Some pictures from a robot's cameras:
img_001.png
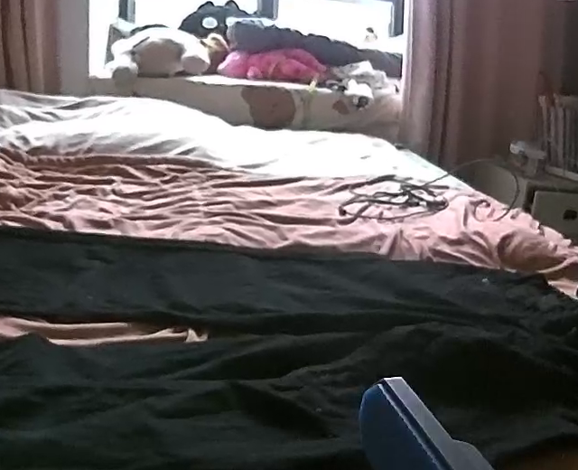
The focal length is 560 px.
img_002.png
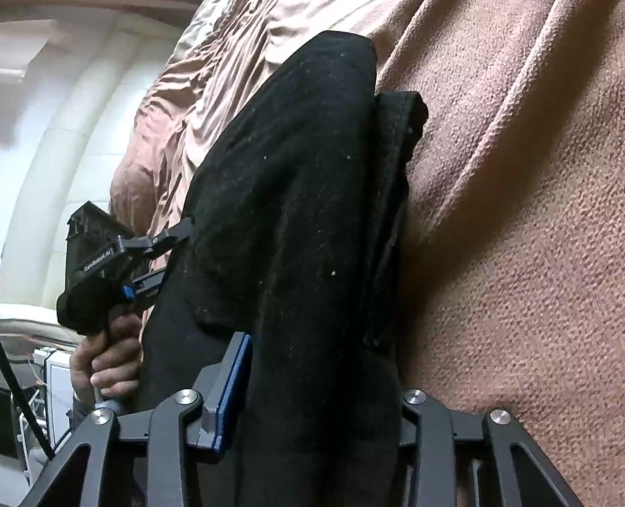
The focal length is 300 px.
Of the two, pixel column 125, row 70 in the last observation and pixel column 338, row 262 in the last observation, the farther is pixel column 125, row 70 in the last observation.
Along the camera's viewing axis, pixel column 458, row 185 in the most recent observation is 0.11 m out.
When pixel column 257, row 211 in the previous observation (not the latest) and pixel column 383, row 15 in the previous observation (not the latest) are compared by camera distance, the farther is pixel column 383, row 15 in the previous observation (not the latest).
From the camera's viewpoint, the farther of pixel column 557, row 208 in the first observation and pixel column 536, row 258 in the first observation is pixel column 557, row 208 in the first observation.
